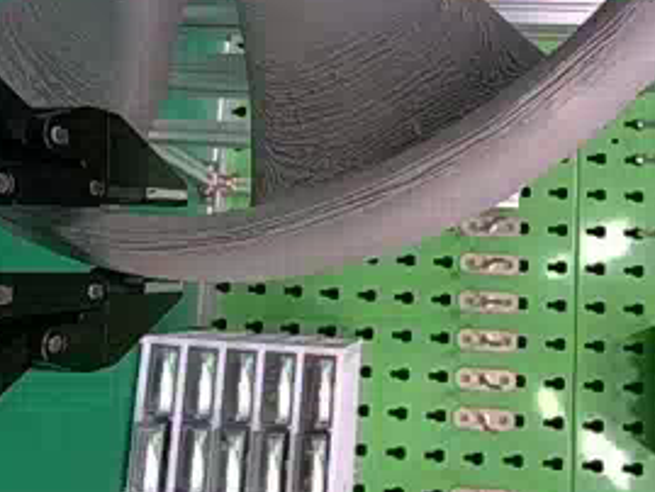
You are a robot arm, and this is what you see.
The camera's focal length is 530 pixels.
Query: What's the spatial distance between the spot at x=446, y=342 and the spot at x=410, y=344 in cm?
Result: 5.0
Query: how far is the spot at x=602, y=485 from the spot at x=84, y=425 in real life
(in cm)
Result: 58.8
Query: The spot at x=514, y=449 — depth in cm?
Result: 63.9
Query: The spot at x=514, y=449 from the spot at x=558, y=356, distance in cm?
Result: 12.9
Query: Need depth of the spot at x=446, y=342 from the camera. (in cm)
Result: 68.4
Query: What's farther from the viewpoint: the spot at x=600, y=381 or the spot at x=84, y=425?
Result: spot at x=600, y=381
Query: Camera-to-spot at x=558, y=356 range in cm?
Result: 64.3
Query: Let me know the depth of the spot at x=410, y=344. (in cm)
Result: 68.0
